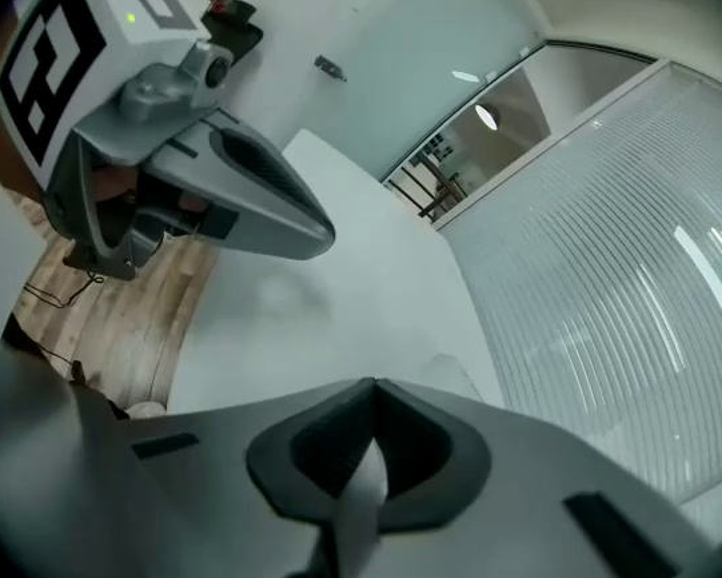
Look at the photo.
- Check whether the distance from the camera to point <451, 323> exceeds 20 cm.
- yes
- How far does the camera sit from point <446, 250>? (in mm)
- about 654 mm
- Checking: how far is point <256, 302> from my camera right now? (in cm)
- about 16.6 cm
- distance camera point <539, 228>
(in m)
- about 0.466 m
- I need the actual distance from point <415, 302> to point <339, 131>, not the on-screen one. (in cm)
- about 143.3 cm
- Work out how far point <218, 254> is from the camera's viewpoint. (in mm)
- about 161 mm
